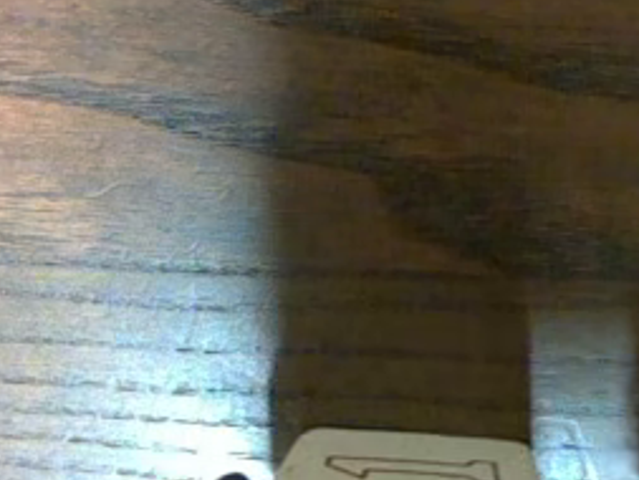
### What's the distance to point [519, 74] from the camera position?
8.8 cm

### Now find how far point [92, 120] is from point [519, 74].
4.9 cm

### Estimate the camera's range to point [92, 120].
9.8 cm

